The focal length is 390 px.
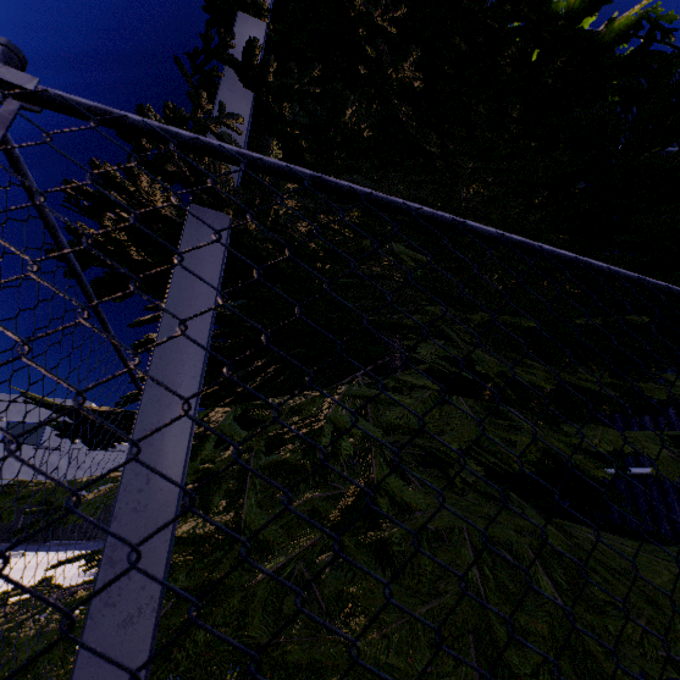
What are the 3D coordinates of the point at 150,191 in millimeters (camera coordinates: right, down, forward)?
(-793, -627, 1663)

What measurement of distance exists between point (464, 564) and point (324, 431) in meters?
1.02

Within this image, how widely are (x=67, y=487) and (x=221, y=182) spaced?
1.32 metres

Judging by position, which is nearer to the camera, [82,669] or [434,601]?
[82,669]

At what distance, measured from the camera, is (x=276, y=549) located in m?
2.32

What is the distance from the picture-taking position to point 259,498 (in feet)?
8.62

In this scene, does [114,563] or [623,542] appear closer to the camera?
[114,563]

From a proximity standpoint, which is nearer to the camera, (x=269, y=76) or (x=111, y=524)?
(x=111, y=524)

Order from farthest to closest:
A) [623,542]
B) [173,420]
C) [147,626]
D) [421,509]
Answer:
[623,542], [421,509], [147,626], [173,420]

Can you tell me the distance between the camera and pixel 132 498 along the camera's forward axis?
1220 mm

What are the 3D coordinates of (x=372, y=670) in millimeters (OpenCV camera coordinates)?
(50, 491, 588)

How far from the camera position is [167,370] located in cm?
140

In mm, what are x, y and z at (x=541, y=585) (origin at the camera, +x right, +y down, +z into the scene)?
(984, 1196, 1889)

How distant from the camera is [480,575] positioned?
6.51 ft

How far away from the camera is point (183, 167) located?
1.53 meters

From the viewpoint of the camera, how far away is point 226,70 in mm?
2104

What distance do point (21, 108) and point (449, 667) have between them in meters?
2.20

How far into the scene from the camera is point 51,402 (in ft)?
8.82

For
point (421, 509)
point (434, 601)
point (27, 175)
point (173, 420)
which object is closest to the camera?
point (173, 420)

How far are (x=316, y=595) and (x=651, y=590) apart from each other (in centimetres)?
160

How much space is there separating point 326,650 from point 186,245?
1694mm

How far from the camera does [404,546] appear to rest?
2.23 m

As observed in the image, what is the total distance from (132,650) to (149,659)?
0.78 m
